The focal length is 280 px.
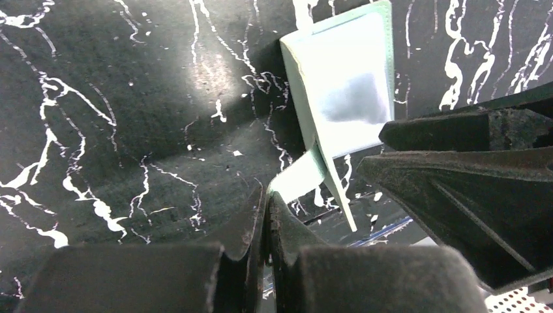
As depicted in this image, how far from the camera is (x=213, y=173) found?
20.7 centimetres

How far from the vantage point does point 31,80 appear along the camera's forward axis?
14.0 cm

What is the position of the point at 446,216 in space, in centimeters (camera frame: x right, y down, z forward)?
(8.4, 2.8, 13.4)

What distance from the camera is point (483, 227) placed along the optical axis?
118 mm

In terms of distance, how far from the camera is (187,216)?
21.5cm

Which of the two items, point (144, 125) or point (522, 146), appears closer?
point (522, 146)

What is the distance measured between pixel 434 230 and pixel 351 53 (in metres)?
0.131

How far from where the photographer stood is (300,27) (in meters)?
0.181

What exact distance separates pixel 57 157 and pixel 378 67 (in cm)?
22.5

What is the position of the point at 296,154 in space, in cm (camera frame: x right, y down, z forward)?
(2.0, -0.4, 22.9)

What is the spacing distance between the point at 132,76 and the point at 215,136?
6.2 cm

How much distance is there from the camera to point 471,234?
0.129m

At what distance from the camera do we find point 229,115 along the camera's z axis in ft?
0.625

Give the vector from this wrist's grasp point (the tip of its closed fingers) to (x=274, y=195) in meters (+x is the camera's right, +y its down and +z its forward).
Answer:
(0.004, -0.001, -0.021)

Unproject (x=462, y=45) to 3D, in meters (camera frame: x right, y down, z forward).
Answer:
(0.167, -0.100, 0.245)

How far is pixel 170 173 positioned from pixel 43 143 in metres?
0.072

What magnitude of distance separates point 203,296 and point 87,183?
17.9 cm

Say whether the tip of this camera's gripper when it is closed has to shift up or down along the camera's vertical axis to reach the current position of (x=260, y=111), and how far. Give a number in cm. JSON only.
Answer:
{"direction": "up", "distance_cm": 5.1}

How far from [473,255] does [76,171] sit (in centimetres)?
21.8

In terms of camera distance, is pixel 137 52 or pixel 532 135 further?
pixel 137 52

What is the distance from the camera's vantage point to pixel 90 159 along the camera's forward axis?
169mm

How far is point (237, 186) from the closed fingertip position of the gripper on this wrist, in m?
0.075

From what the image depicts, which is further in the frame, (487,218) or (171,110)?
(171,110)

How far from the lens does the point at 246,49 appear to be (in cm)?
17.5

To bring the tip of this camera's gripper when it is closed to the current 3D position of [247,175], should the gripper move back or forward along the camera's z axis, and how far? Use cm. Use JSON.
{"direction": "forward", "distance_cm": 7.0}

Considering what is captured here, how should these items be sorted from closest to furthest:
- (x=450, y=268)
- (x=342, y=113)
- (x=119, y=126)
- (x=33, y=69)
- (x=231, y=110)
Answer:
(x=450, y=268), (x=33, y=69), (x=119, y=126), (x=231, y=110), (x=342, y=113)

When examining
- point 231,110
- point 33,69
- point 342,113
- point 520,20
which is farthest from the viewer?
point 520,20
